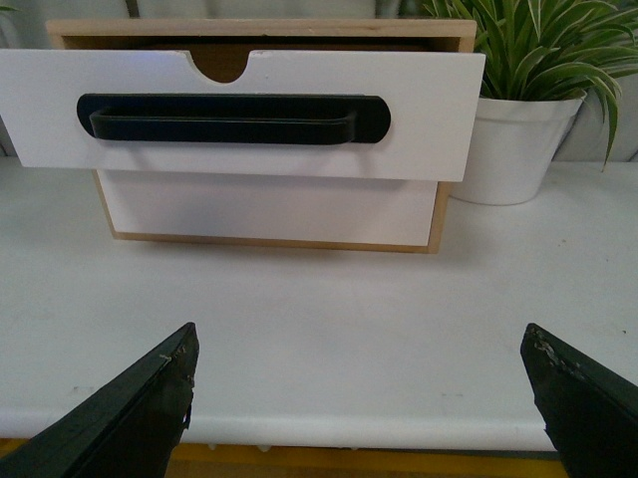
600 millimetres: is point (x=54, y=286) farther than that from the camera?
1: Yes
2: No
2
Give me the range from the camera to point (x=171, y=397).
1: 167 millimetres
2: 43 millimetres
3: 85 millimetres
3
How do point (x=485, y=442) and point (x=285, y=329) compare, which is closer to the camera?
1: point (x=485, y=442)
2: point (x=285, y=329)
1
How far is point (x=171, y=397) located from point (x=600, y=354)?
1: 452 millimetres
2: 319 millimetres
3: 640 millimetres
2
Which sits closer to the camera, point (x=600, y=354) or point (x=281, y=82), in this frame?
1: point (x=281, y=82)
2: point (x=600, y=354)
1
How far is point (x=237, y=408) from me, looking through this camera?
1: 467 millimetres
2: 877 millimetres
3: 248 millimetres
3
I'd like to know the distance between point (x=285, y=329) and point (x=54, y=286).
1: 27 millimetres
2: 110 millimetres
3: 54 millimetres
4: 223 millimetres
4
